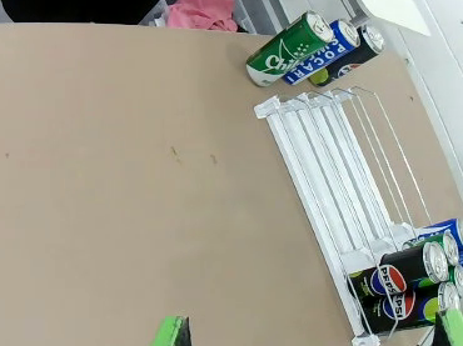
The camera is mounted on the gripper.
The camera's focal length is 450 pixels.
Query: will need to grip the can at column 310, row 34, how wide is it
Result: About 5 centimetres.
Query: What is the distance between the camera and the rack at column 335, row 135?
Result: About 75 centimetres.
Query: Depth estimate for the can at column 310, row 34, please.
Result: About 56 centimetres.
